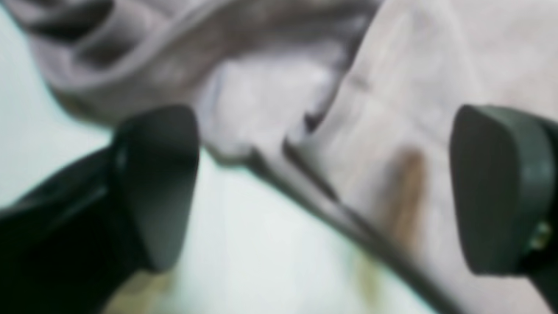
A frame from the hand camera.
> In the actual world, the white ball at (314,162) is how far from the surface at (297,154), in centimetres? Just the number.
Can't see any white ball
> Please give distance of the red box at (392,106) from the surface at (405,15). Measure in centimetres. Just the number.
Not in frame
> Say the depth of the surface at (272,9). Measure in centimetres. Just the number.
13.5
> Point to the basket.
Not found
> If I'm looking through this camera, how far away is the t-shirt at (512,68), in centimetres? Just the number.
14.9
